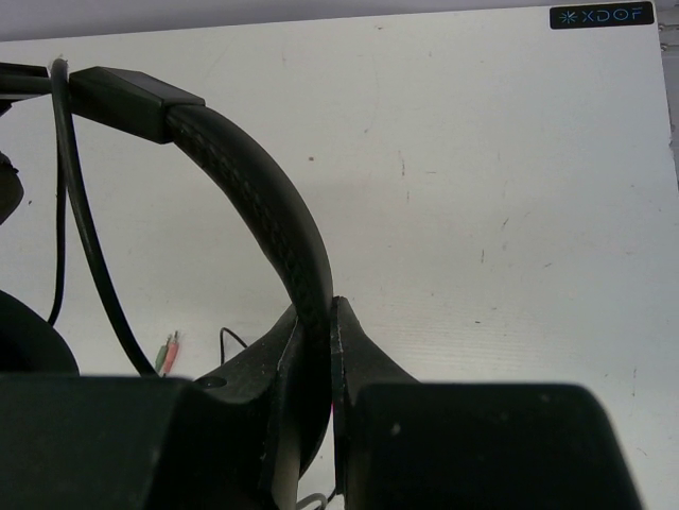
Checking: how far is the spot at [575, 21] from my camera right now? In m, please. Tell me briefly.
The spot at [575, 21] sits 0.492 m from the camera.
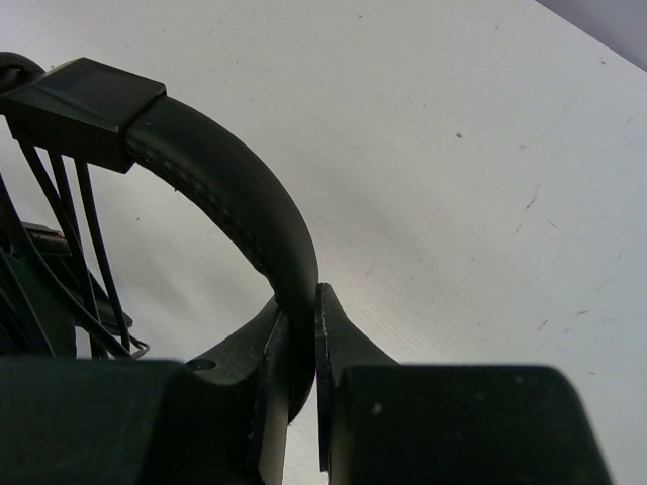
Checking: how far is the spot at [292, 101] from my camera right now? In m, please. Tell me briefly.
The spot at [292, 101] sits 0.485 m from the camera.
